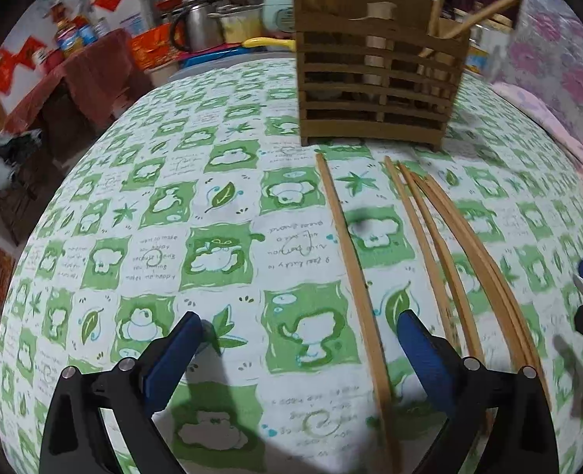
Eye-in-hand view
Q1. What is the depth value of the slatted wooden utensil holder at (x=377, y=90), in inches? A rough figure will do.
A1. 6 inches

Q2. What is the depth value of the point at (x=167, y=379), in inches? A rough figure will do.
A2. 3 inches

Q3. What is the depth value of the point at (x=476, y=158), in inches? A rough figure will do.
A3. 8 inches

